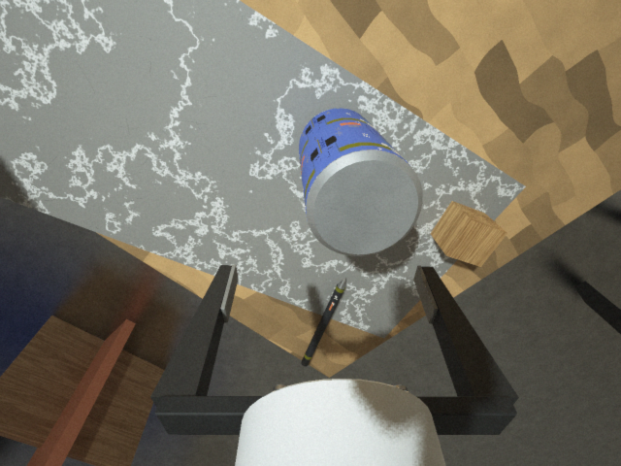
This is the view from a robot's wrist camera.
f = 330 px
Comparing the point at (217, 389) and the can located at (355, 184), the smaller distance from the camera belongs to the can located at (355, 184).
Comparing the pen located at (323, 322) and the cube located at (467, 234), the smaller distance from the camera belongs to the cube.
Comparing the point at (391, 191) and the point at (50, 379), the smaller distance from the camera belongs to the point at (391, 191).
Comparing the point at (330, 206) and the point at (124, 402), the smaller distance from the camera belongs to the point at (330, 206).
